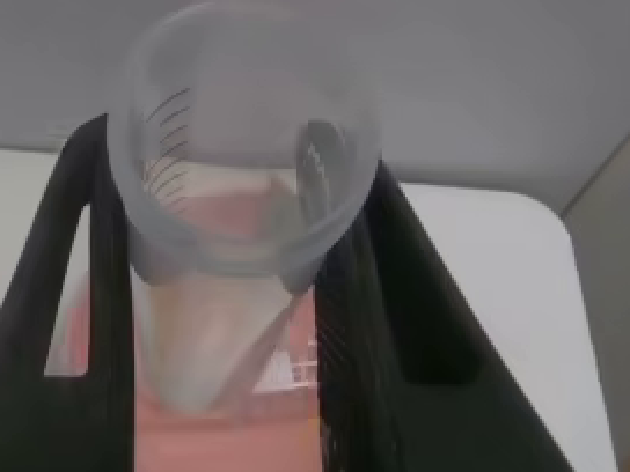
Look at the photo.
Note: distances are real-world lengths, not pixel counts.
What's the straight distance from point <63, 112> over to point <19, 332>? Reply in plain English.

Point <63, 112> and point <19, 332> are 32.4 centimeters apart.

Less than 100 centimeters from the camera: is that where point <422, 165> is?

yep

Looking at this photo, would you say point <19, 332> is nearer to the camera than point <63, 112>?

yep

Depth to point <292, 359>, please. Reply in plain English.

The distance between the camera and point <292, 359> comes out to 36.6 centimeters.

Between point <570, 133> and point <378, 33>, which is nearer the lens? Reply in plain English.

Comparing how far point <378, 33> and point <570, 133> are from the camera, the nearer is point <378, 33>.

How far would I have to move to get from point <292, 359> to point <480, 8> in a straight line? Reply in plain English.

The direct distance between point <292, 359> and point <480, 8> works out to 17.7 centimeters.

